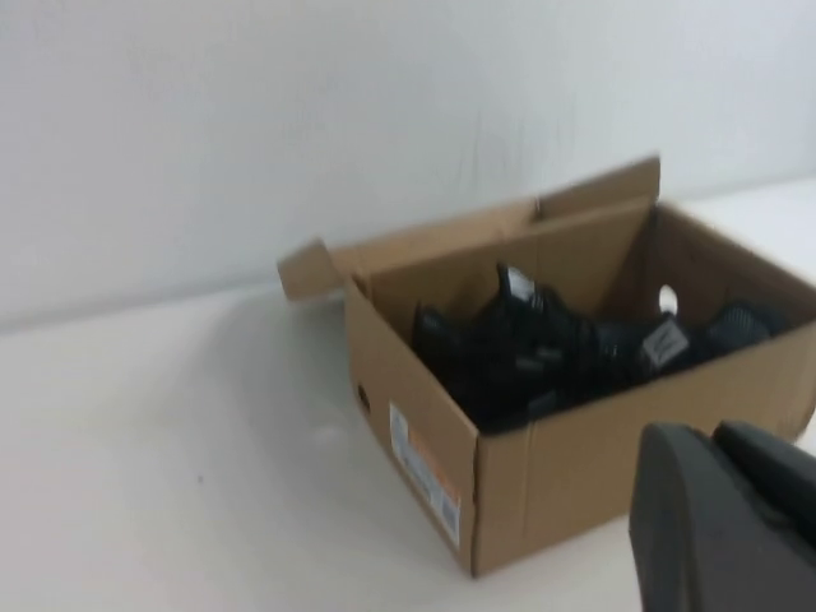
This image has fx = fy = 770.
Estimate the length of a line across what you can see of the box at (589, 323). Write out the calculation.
Physical size ≈ 34.3 cm
Edge pixels: (369, 422), (750, 252)
Size in pixels = sqrt((750 - 369)^2 + (422 - 252)^2) = 417 px
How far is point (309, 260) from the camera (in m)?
0.672
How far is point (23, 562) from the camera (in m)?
0.549
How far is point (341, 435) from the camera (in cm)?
65.2
